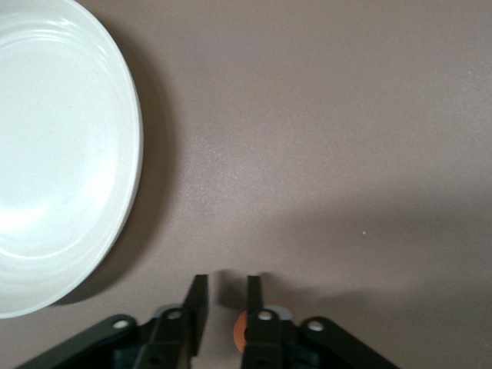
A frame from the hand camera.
Is the cream-white plate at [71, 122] sitting left or right of the fingertips?
Answer:
left
How far forward is the cream-white plate, measured from the fingertips along where the gripper points? Roughly is fine.
Answer:
approximately 41 mm
State the up/down offset of the cream-white plate from the gripper's pointing line in the gripper's frame. Roughly is fine.
Answer:
up 97 mm
